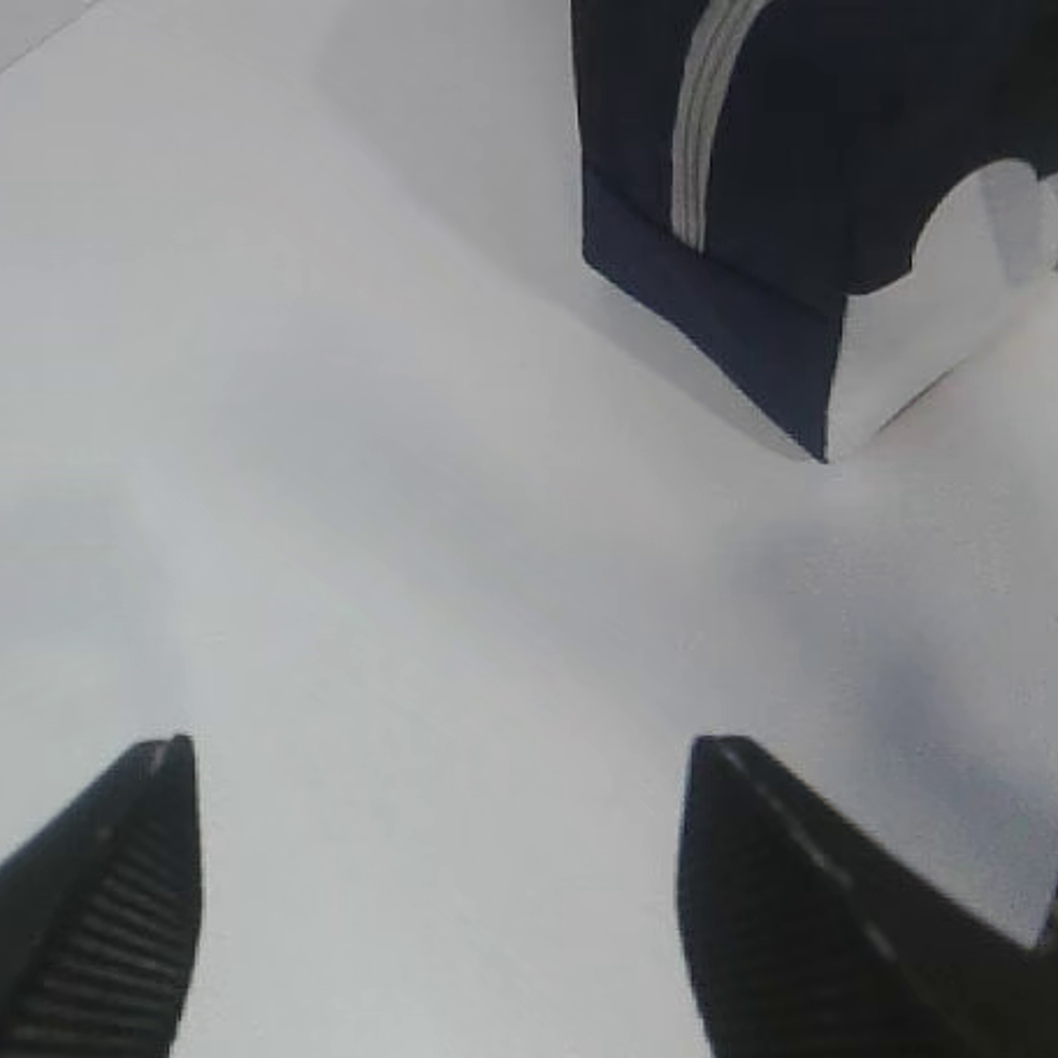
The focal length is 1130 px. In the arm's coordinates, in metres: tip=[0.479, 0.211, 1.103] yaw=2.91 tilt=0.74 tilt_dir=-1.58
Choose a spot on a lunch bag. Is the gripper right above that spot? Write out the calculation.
Lunch bag: pixel (764, 209)
Going straight down, the gripper lands at: (604, 917)
Gap right in the image ~ 0.063 m
Gap up in the image ~ 0.196 m
Image right, in the arm's axes = (cos(yaw), sin(yaw)) = (cos(2.91), sin(2.91)) = (-0.973, 0.230)
Image up, in the arm's axes = (-sin(yaw), cos(yaw)) = (-0.230, -0.973)
Move = gap right * image right + gap up * image up = 0.063 * (-0.973, 0.230) + 0.196 * (-0.230, -0.973) = (-0.106, -0.176) m
New position = tip + move = (0.479, 0.211) + (-0.106, -0.176) = (0.373, 0.035) m
Distance to move = sqrt((-0.106)**2 + (-0.176)**2) = 0.205 m
Lined up (within 0.02 m)? 0.205 >= 0.02, so no
